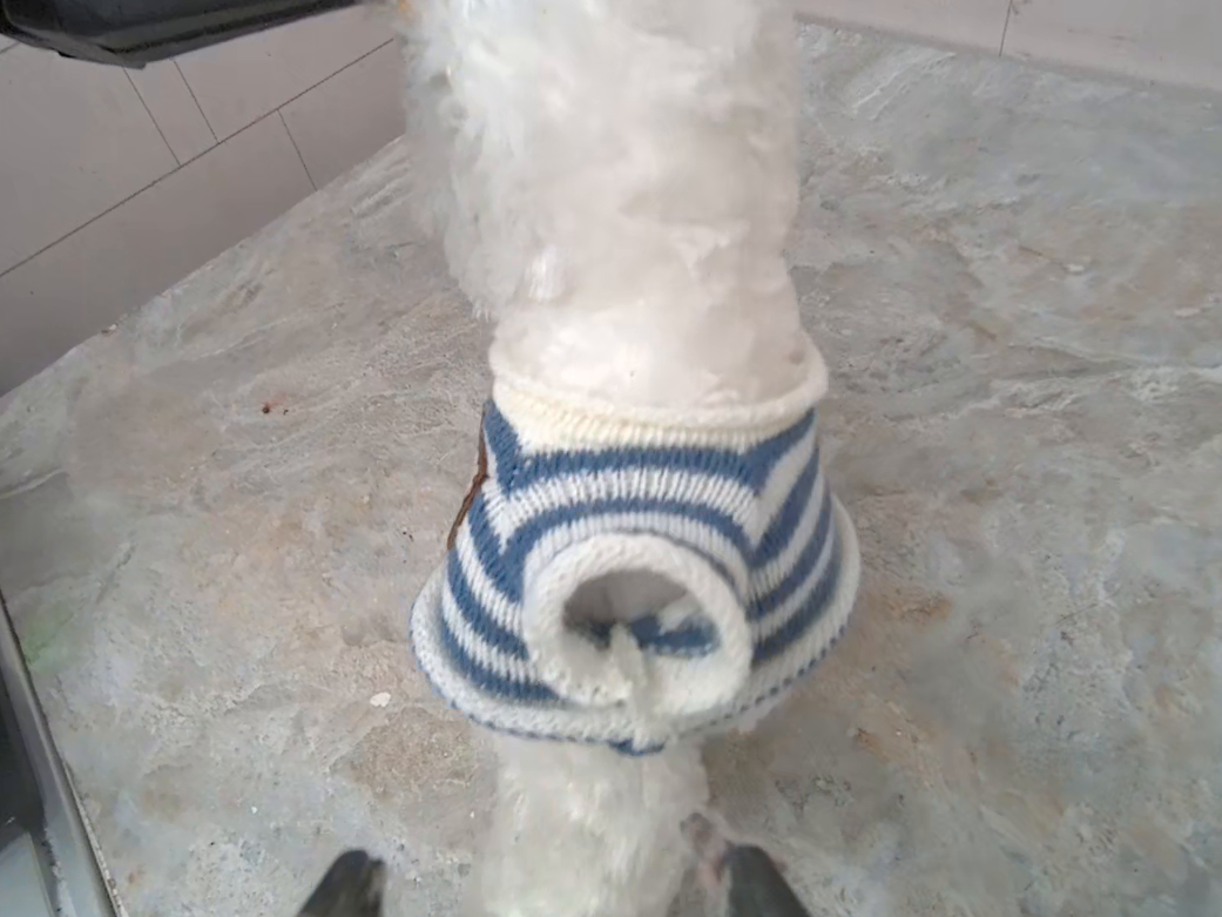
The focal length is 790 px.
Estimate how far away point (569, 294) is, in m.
0.177
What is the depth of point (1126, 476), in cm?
34.2
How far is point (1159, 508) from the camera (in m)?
0.329
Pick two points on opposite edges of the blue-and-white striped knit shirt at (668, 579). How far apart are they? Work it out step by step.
Real size ≈ 10.5 cm
Endpoints: (436, 573), (856, 584)
Apparent size = sqrt((856 - 436)^2 + (584 - 573)^2) = 420 px
